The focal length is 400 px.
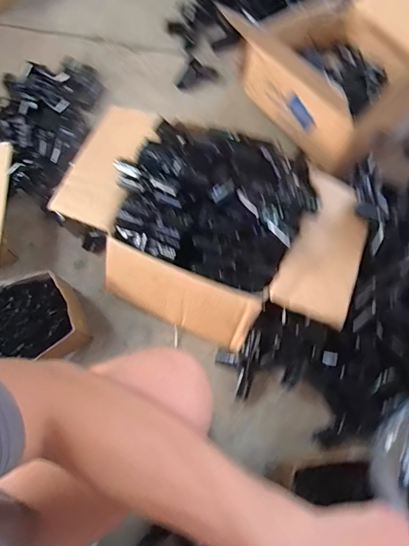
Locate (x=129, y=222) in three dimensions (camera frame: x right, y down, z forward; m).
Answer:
(-0.135, -0.091, 0.726)

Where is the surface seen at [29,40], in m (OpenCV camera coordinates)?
(-0.463, -0.611, 1.060)

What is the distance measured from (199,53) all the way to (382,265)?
724 millimetres

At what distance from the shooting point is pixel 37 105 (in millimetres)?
931

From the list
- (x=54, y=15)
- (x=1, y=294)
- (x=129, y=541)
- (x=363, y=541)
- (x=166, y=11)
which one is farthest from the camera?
(x=166, y=11)

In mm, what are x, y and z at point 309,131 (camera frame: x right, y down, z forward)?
(219, -295, 839)

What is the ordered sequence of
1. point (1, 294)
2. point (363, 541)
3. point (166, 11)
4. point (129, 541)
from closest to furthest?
point (363, 541)
point (129, 541)
point (1, 294)
point (166, 11)

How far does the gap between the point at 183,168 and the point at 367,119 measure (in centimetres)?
35.4

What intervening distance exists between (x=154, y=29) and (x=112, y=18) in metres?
0.156

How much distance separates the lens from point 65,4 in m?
1.150

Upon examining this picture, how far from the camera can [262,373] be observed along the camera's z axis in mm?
776

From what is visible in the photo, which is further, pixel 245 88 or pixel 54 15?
pixel 54 15

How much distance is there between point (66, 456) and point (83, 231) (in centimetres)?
63.1

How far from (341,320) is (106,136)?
554 mm

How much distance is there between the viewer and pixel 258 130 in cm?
104.5

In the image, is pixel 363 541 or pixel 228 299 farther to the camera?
pixel 228 299

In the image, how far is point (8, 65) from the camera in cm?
104.0

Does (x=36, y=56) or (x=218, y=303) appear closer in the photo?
(x=218, y=303)

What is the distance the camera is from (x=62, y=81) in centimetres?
99.6

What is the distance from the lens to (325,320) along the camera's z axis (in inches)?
27.81

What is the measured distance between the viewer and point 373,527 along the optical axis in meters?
0.307

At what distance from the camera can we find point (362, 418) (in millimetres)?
714

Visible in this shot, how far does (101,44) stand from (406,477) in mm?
1169
